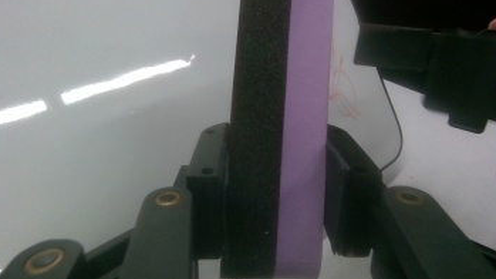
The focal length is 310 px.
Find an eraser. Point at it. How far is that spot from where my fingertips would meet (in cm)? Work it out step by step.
Where the fingertips would meet: pixel (268, 150), depth ≈ 11.4 cm
Eraser: pixel (279, 123), depth ≈ 8.0 cm
Ahead = object depth - fingertip depth = 8.0 - 11.4 = -3.4 cm
Right of the fingertips ≈ 0.0 cm
Down from the fingertips ≈ -0.9 cm
Straight-line distance = √(ahead² + right² + down²) = √((-3.4)² + 0.0² + (-0.9)²) = 3.5 cm
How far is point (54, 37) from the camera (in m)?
0.170
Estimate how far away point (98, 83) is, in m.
0.178
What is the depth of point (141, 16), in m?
0.199
